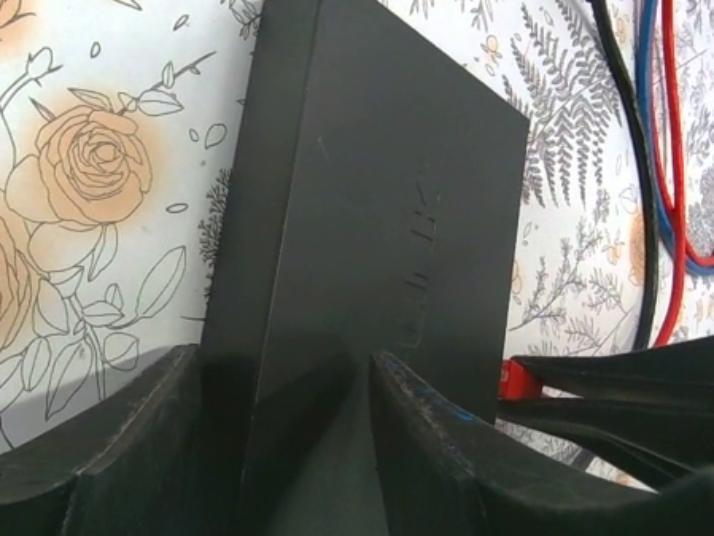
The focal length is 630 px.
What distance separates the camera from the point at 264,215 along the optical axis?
14.4cm

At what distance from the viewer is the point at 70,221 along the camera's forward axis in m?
0.128

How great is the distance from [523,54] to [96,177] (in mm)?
205

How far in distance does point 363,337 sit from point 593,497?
0.093 m

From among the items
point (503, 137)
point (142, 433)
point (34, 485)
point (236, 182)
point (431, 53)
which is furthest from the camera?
point (503, 137)

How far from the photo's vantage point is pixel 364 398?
158 millimetres

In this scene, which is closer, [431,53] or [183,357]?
[183,357]

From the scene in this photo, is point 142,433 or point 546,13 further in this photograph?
point 546,13

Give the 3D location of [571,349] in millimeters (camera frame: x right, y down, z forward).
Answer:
(102, 39, 308)

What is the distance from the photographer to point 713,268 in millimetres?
471

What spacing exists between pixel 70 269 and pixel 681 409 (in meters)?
0.168

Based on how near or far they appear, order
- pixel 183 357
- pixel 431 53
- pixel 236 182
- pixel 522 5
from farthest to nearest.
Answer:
pixel 522 5
pixel 431 53
pixel 236 182
pixel 183 357

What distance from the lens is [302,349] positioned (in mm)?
143

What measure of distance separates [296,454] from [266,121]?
3.13 inches

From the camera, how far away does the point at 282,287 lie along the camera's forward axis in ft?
0.453

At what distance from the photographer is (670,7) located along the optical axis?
383 millimetres

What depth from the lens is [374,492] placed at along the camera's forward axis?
16.2 cm

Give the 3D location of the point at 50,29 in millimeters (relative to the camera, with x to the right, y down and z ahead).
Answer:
(-64, -50, 125)

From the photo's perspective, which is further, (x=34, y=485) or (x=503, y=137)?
(x=503, y=137)

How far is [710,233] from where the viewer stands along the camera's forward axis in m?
0.482

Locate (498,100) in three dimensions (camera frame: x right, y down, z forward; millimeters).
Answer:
(44, -53, 204)

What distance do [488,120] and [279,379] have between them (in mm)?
110

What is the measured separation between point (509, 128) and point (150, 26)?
118 mm
